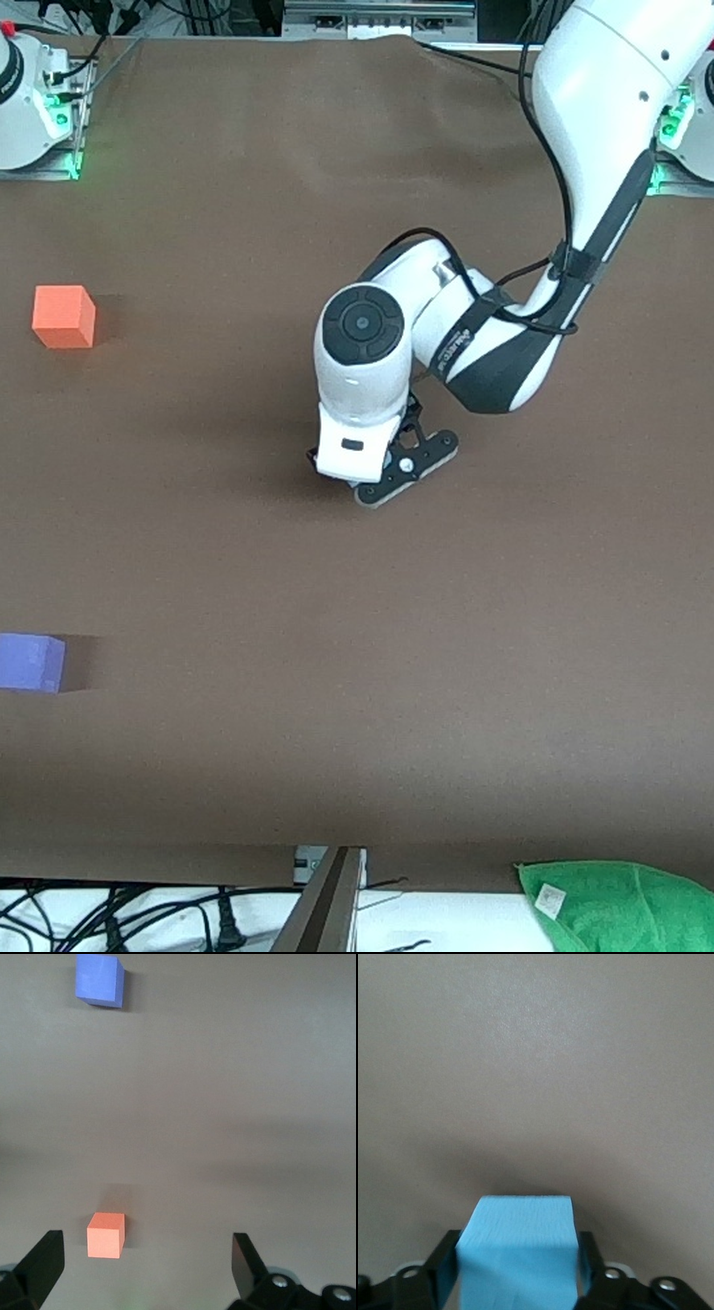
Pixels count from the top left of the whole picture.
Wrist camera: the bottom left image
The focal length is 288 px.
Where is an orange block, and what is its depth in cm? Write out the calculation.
Location: (106, 1234)
Edges: (106, 1212), (106, 1257)
Span in the image = 1257 - 1212 = 45 px
Actual span ≈ 8.4 cm
Depth = focal length * actual span / span in the image = 288 * 8.4 / 45 = 53.8 cm
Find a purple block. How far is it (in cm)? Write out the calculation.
Location: (100, 980)
Edges: (75, 979), (125, 982)
Span in the image = sqrt((125 - 75)^2 + (982 - 979)^2) = 50 px
Actual span ≈ 7.8 cm
Depth = focal length * actual span / span in the image = 288 * 7.8 / 50 = 44.9 cm
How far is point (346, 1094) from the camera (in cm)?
51.2
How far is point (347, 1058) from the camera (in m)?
0.496
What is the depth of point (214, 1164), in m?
0.549
